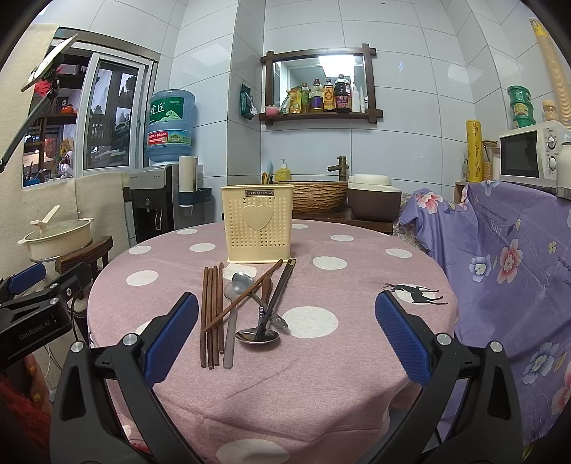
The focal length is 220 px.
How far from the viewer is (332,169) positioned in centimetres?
115.3

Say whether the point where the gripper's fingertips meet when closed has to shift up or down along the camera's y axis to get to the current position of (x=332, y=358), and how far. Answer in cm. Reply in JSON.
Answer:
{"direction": "down", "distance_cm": 9.2}

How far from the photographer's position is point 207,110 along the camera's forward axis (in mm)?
1018

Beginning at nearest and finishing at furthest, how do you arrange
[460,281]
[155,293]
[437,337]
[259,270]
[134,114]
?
1. [437,337]
2. [155,293]
3. [259,270]
4. [460,281]
5. [134,114]

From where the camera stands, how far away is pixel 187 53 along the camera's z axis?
3.186ft

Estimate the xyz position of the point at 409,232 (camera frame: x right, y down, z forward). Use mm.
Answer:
(495, 9, 787)

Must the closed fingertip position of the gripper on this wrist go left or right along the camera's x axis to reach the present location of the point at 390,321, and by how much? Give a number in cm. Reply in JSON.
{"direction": "right", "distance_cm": 4.8}

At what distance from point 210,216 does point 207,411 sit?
1.117 meters

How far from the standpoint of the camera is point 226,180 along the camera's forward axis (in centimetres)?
107.8

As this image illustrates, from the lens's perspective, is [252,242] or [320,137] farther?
[320,137]

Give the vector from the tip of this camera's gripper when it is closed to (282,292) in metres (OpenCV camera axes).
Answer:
(-0.007, 0.059, 0.198)

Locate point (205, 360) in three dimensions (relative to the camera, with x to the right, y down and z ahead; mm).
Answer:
(-81, 130, 181)

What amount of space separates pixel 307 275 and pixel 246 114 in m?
1.044

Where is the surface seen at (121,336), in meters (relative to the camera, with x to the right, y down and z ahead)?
(-0.201, 0.129, 0.188)

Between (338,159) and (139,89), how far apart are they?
1.281m

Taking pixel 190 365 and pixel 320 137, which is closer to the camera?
pixel 190 365

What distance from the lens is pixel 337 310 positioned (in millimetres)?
279

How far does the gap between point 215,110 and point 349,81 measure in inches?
31.42

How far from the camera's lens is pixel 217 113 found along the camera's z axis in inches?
39.51

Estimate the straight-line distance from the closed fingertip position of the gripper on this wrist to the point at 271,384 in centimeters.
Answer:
10.5

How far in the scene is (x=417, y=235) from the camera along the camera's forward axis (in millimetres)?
748

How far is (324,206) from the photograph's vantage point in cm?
96.6

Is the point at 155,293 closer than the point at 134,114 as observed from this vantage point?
Yes

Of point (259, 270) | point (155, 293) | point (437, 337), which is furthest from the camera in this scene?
point (259, 270)

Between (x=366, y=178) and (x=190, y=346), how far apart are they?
2.602ft

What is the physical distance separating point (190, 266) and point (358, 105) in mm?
1192

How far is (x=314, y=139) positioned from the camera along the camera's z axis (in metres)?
1.272
